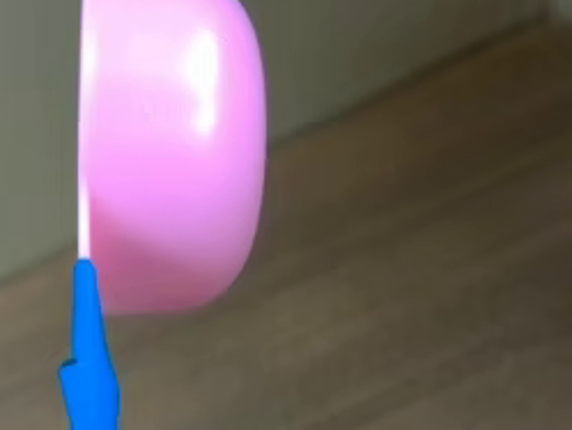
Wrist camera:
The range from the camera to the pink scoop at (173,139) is 5.2 in.
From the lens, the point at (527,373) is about 20.7 in away.
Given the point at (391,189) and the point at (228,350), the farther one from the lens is the point at (391,189).
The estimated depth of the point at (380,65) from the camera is 27.1 in.
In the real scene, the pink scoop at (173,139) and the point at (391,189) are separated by 20.0 in, point to point.
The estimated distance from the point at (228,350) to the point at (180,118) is 16.9 in.
